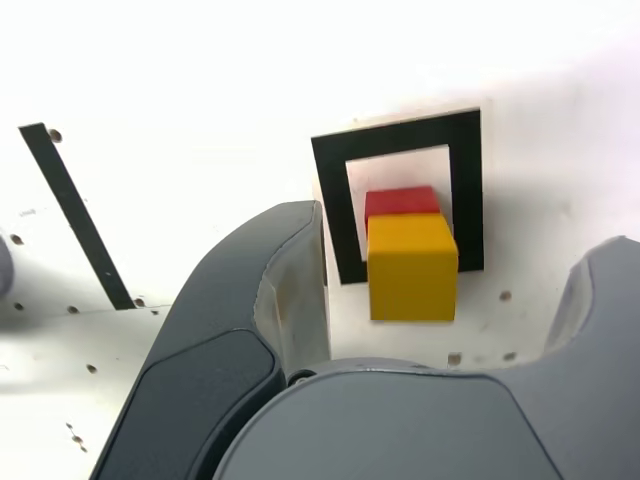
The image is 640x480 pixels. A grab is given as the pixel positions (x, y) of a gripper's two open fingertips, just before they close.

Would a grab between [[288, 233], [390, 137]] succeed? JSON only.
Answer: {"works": false, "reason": "misses"}

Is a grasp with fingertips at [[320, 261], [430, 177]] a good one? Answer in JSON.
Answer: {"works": false, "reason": "slips"}

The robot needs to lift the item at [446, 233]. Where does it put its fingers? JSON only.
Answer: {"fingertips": [[347, 259], [468, 252]]}

